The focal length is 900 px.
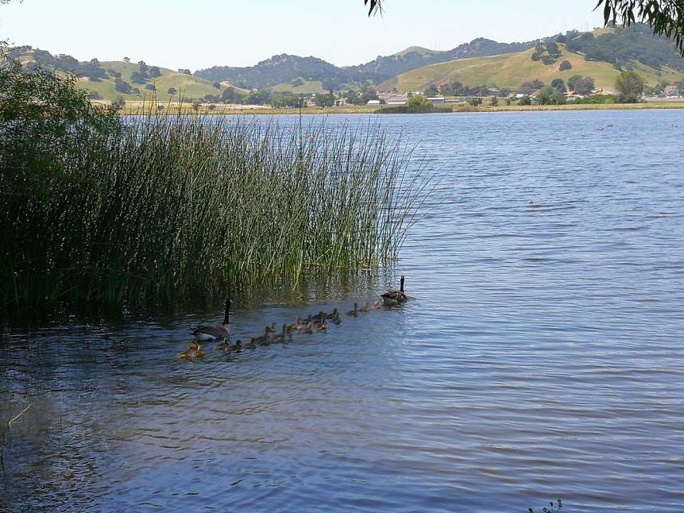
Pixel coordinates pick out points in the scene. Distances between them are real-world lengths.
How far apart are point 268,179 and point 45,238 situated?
3.95 meters

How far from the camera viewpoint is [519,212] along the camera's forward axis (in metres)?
26.2

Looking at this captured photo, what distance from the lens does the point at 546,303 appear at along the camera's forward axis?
13.7 meters

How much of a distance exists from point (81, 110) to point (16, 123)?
88 cm

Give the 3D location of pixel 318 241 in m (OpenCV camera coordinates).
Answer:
(-0.40, -0.25, 15.17)

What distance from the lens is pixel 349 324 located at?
1250cm

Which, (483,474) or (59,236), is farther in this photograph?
(59,236)

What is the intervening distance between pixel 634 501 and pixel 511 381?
314cm

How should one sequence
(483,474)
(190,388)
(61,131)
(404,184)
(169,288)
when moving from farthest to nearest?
(404,184)
(169,288)
(61,131)
(190,388)
(483,474)

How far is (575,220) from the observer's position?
79.3 ft

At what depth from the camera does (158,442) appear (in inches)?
288

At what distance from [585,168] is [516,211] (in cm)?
1610

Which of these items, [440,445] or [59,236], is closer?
[440,445]

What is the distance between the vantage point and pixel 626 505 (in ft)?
20.2

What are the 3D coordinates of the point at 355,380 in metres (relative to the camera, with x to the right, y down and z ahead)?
(0.14, 1.32, 9.51)

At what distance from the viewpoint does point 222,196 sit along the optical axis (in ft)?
44.7

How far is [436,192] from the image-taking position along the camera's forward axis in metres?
31.7

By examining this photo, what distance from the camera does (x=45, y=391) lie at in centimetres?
874

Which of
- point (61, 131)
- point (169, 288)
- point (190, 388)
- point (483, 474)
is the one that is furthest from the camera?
point (169, 288)

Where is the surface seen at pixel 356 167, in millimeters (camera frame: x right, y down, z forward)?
(255, -1589, 16110)

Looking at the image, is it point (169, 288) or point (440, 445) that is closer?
point (440, 445)

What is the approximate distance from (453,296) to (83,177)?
6006mm

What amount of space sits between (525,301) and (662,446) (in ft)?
21.4
